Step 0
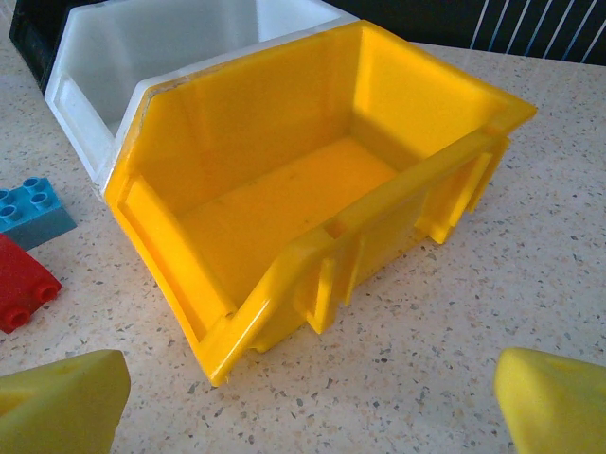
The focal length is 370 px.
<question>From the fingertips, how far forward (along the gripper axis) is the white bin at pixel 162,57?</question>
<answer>That'd be 22.9 cm.</answer>
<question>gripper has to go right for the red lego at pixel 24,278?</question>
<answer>No.</answer>
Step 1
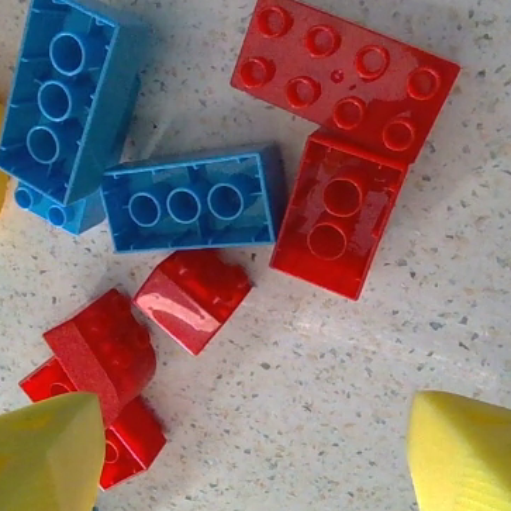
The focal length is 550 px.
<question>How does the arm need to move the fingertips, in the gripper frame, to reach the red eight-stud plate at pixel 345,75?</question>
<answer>Move the gripper 2.8 cm to the right, 3.6 cm up and 9.9 cm forward.</answer>
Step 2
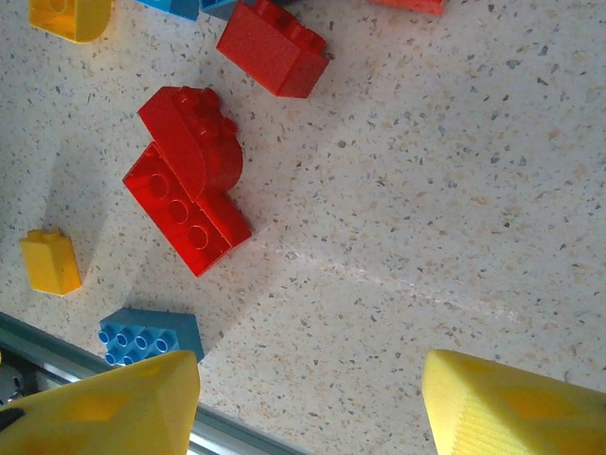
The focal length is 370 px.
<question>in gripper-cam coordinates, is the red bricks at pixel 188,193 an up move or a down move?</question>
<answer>Go up to aim at the red bricks at pixel 188,193.</answer>
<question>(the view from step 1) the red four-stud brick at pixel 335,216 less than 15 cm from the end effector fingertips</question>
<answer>Yes.</answer>
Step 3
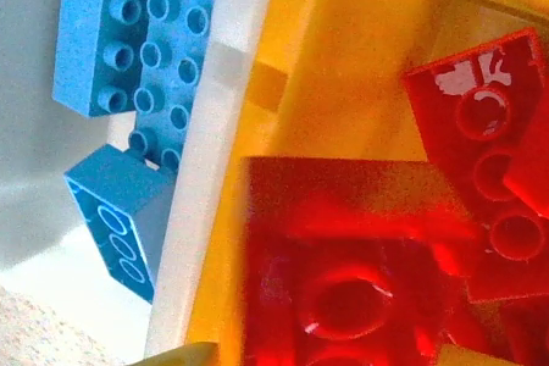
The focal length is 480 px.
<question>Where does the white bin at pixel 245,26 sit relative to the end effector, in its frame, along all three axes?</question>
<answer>The fingertips need to go 1.2 cm to the left, 6.1 cm up and 1.4 cm forward.</answer>
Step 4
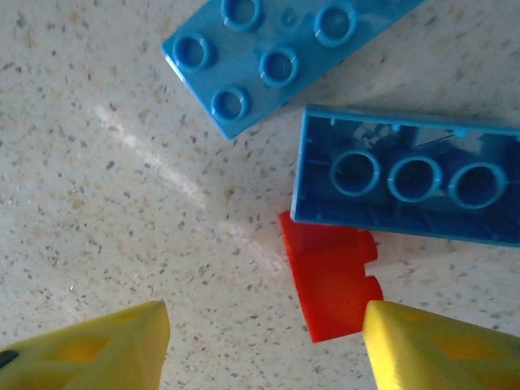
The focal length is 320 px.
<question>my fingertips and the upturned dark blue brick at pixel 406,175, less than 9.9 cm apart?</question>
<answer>Yes.</answer>
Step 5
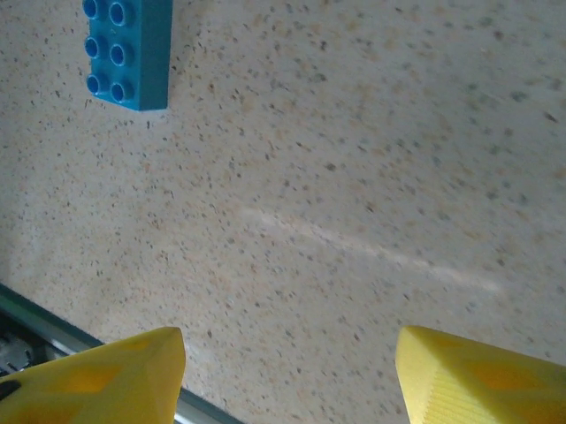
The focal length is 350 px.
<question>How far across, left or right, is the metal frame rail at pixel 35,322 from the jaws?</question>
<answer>Just about 23.9 cm to the left.</answer>
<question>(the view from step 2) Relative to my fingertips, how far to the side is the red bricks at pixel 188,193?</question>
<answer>5.4 cm to the left or so.</answer>
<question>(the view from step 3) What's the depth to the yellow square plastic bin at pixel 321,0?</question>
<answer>Its depth is about 7.3 cm.</answer>
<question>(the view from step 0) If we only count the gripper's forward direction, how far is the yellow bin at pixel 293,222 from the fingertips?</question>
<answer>Around 13.2 cm to go.</answer>
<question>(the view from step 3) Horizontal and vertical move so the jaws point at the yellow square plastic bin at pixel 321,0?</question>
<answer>About 0.0 cm to the right and 6.6 cm up.</answer>
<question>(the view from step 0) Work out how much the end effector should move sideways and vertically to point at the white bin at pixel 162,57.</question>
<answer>Correction is 10.6 cm to the left and 6.7 cm up.</answer>
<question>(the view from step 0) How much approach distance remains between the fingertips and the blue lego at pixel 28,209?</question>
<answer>It's 12.0 cm.</answer>
